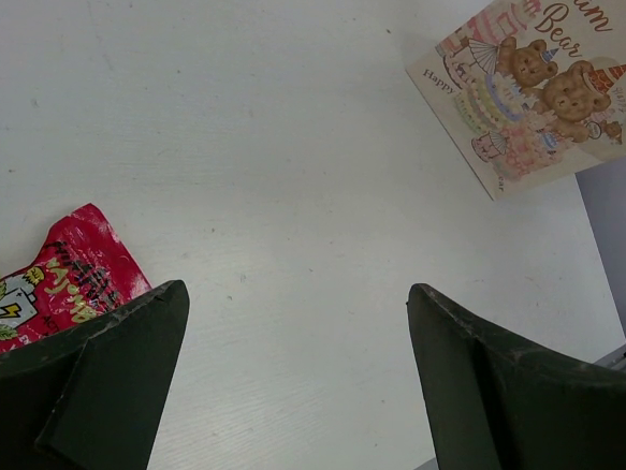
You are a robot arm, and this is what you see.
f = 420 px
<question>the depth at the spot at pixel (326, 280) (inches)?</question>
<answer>15.1 inches</answer>
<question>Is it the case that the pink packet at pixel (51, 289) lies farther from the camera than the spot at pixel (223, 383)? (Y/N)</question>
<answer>N</answer>
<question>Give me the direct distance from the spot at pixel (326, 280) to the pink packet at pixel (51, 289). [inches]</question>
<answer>8.6 inches</answer>
